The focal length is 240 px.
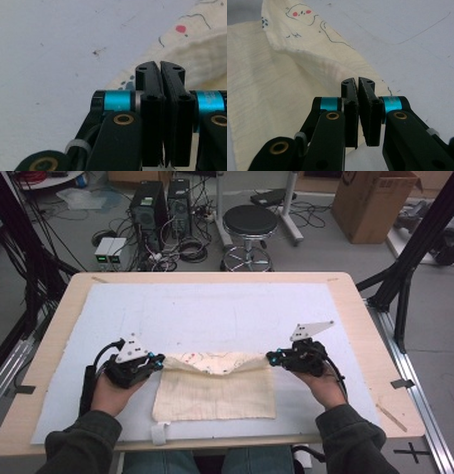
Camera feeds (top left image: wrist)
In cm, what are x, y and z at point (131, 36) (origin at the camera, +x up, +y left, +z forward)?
(4.6, -1.8, 22.0)

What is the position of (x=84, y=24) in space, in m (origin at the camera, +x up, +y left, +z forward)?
(0.062, 0.029, 0.241)

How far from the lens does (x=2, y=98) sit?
0.681 feet

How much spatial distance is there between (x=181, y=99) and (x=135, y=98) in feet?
0.06

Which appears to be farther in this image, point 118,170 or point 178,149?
point 178,149

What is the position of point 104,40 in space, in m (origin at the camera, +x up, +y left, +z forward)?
(0.042, 0.008, 0.223)

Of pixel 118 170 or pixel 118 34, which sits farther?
pixel 118 34

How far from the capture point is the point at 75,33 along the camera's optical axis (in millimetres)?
236

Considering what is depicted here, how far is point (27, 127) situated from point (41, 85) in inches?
1.46

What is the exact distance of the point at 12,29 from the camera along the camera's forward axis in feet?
0.84

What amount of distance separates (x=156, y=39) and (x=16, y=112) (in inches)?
5.26

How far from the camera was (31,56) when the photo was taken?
229 millimetres

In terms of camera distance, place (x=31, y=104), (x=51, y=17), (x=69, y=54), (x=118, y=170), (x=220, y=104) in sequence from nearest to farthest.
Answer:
(x=118, y=170) → (x=220, y=104) → (x=31, y=104) → (x=69, y=54) → (x=51, y=17)

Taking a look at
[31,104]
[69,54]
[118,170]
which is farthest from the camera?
[69,54]

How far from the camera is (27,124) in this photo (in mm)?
189

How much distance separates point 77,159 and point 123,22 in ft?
0.61

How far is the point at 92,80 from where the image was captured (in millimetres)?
200

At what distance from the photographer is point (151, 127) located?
81 mm

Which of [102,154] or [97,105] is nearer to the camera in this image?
[102,154]

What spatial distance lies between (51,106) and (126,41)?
0.284 feet

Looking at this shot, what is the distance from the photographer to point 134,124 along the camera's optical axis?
0.07m

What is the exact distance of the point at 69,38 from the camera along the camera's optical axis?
0.23m

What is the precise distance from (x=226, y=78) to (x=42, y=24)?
0.618 ft
